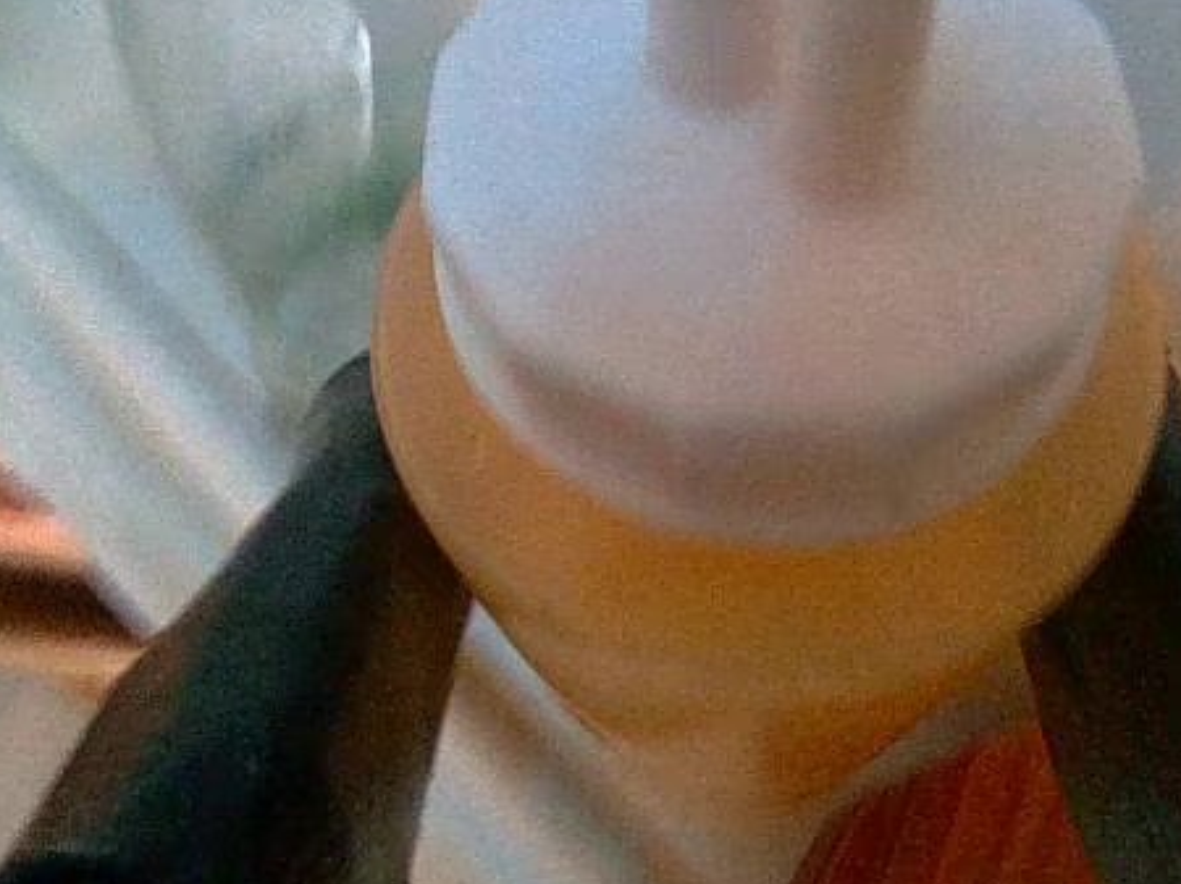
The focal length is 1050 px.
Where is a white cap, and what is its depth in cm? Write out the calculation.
Pixel: (778, 266)
Edge pixels: (426, 156), (1137, 156)
Span in the image = 1137 - 426 = 711 px
True span ~ 4.0 cm
Depth = focal length * true span / span in the image = 1050 * 4.0 / 711 = 5.9 cm
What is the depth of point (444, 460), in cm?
6.5
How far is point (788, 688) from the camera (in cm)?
6.1
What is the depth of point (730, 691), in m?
0.062
